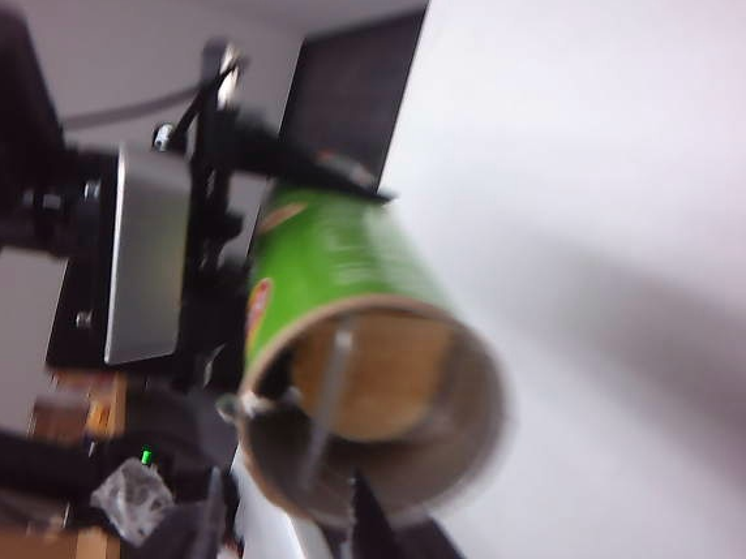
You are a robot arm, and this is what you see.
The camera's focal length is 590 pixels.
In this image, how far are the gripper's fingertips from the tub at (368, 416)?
77 millimeters.

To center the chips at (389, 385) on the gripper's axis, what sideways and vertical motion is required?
It's 23 millimeters to the right and 39 millimeters down in the gripper's frame.

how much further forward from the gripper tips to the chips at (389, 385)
The chips at (389, 385) are 59 millimeters ahead.

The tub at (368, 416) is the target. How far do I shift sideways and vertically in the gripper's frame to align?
The sideways and vertical offset from the gripper's axis to the tub at (368, 416) is 17 millimeters to the right and 49 millimeters down.

